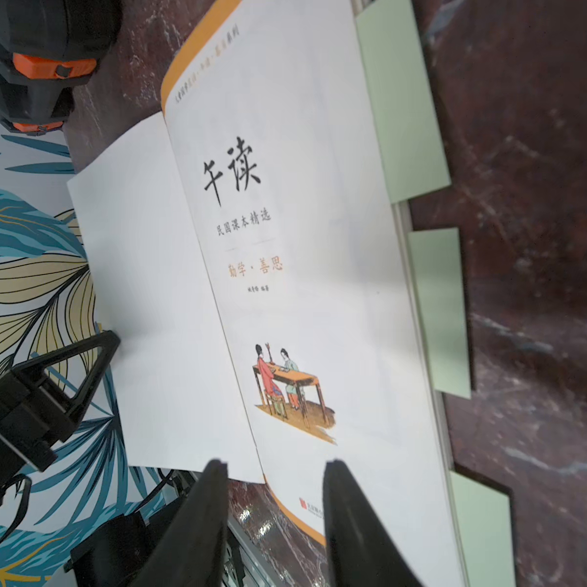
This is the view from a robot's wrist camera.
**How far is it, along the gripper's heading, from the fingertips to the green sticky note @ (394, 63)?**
5.1 cm or so.

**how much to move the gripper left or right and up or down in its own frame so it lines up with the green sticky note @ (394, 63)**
To center the green sticky note @ (394, 63) on the tool axis, the gripper moves 3.4 cm right and 9.9 cm up.

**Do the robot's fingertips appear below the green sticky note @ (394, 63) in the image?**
Yes.

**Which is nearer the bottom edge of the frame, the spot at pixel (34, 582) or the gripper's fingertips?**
The spot at pixel (34, 582) is nearer the bottom of the frame than the gripper's fingertips.

